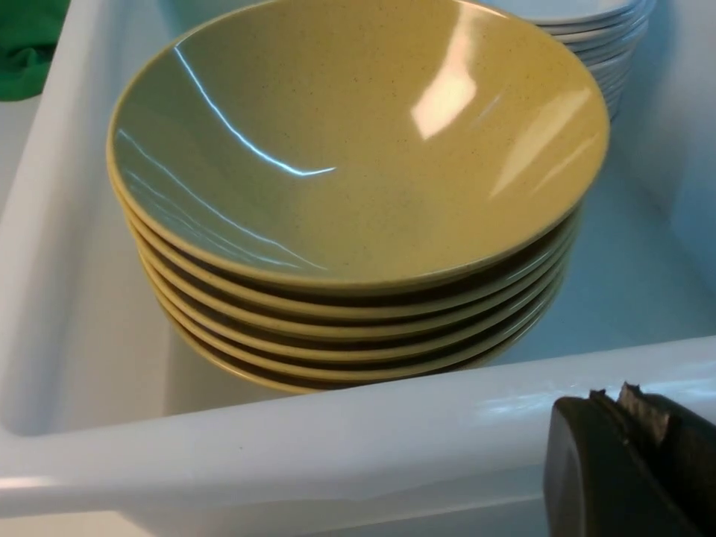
the spot at <427, 458> depth estimate:
20.4 centimetres
proximity winner the spot at <547, 100> vs the spot at <605, 289>:
the spot at <547, 100>
farther from viewpoint the spot at <372, 291> vs the spot at <528, 126>:
the spot at <528, 126>
d(the spot at <372, 291>, the spot at <528, 126>):
15.5 centimetres
depth reading for the spot at <553, 499>:
11.4 centimetres
est. distance the spot at <553, 499> to the spot at <45, 220>:
25.9 centimetres
the spot at <45, 220> depth:
29.9 centimetres
